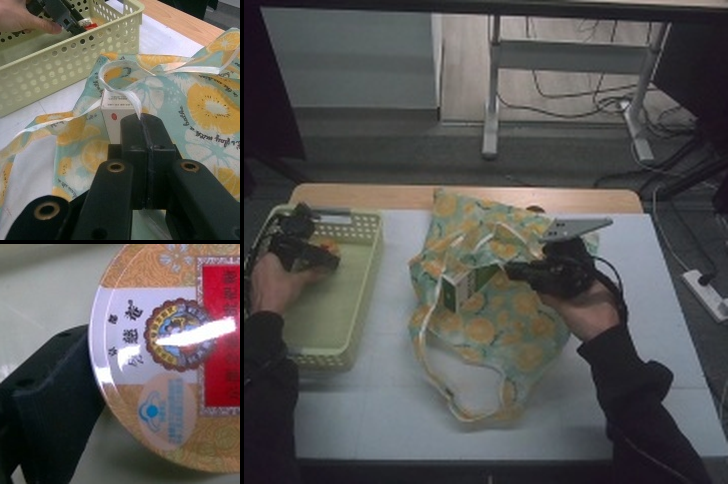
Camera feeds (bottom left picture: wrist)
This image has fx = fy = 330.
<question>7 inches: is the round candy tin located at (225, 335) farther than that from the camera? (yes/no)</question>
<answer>No</answer>
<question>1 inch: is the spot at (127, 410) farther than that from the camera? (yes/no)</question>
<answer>Yes</answer>
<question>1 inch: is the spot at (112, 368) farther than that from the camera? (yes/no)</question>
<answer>Yes</answer>
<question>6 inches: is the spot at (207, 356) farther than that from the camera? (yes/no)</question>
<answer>No</answer>
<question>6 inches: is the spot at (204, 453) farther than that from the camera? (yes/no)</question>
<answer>No</answer>
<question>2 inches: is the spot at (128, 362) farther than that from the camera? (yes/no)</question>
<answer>Yes</answer>
